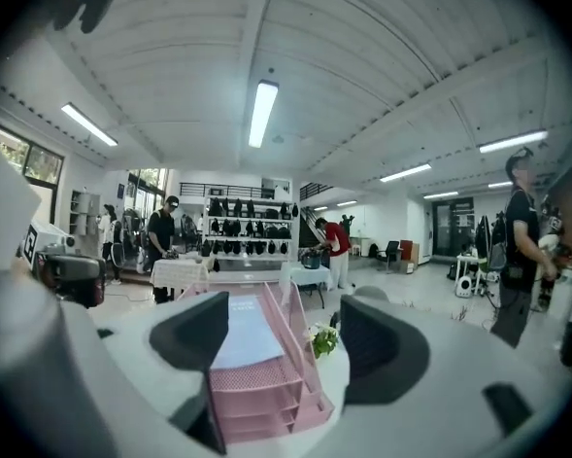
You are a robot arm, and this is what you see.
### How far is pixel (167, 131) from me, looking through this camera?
Around 1.92 metres.

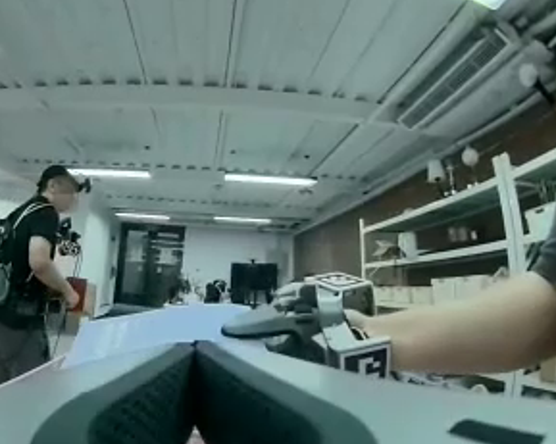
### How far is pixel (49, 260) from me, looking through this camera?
Around 0.95 metres.

